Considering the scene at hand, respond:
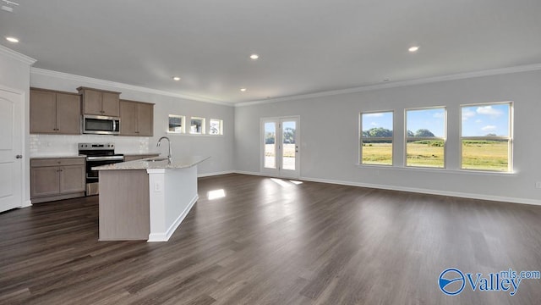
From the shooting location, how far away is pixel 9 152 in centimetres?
412

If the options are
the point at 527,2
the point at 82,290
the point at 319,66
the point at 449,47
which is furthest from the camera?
the point at 319,66

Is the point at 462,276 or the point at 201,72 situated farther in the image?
the point at 201,72

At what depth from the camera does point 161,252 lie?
104 inches

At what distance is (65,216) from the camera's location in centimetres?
386

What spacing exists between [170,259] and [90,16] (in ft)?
9.88

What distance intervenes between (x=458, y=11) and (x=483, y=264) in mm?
2774

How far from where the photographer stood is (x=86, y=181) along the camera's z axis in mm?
5262

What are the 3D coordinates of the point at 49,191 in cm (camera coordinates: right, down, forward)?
(-438, 76, 476)

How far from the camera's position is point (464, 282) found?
210 cm

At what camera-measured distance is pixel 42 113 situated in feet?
15.8

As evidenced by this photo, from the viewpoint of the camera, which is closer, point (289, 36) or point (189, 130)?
point (289, 36)

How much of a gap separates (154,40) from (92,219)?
2.90 metres

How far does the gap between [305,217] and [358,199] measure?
1817 mm

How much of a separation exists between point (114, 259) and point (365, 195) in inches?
193

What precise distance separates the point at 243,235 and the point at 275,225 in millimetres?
567

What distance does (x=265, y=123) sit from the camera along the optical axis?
8.70 meters

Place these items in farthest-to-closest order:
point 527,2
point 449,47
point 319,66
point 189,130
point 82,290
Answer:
1. point 189,130
2. point 319,66
3. point 449,47
4. point 527,2
5. point 82,290

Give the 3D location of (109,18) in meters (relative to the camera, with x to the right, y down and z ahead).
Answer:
(-1.98, -1.65, 2.95)

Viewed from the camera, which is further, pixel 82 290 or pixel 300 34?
pixel 300 34

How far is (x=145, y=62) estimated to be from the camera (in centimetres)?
455

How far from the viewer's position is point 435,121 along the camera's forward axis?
5727mm

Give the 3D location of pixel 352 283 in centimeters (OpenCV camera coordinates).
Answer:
(71, 113, 208)
